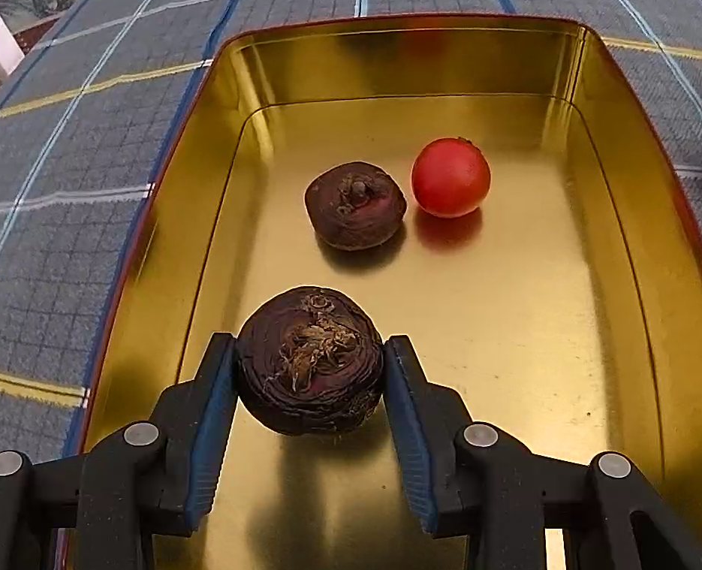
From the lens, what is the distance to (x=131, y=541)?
0.05 m

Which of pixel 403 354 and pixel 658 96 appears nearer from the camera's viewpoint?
pixel 403 354

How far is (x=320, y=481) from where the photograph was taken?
14.3 centimetres

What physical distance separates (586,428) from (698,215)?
0.385 feet

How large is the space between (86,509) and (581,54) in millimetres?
235

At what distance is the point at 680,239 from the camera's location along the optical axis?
0.12 meters

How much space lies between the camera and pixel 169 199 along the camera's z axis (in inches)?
5.99

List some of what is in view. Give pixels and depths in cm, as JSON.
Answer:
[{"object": "gold tin tray", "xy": [644, 139], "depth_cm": 13.9}, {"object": "dark brown wrinkled fruit", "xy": [310, 369], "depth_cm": 10.9}, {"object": "red fruit", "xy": [450, 178], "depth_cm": 16.4}]

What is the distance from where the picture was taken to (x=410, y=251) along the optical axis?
18.1cm

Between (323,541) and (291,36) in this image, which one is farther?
(291,36)

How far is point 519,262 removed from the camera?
0.567 ft

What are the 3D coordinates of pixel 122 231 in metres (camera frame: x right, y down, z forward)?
(-0.111, -0.024, 0.204)

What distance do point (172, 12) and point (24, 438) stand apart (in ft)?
1.11

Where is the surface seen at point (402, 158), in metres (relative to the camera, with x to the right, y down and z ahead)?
(0.024, -0.057, 0.204)

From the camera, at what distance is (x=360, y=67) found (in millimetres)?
205

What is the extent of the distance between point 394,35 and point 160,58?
187mm

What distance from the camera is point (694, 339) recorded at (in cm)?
11.4

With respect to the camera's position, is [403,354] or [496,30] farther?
[496,30]
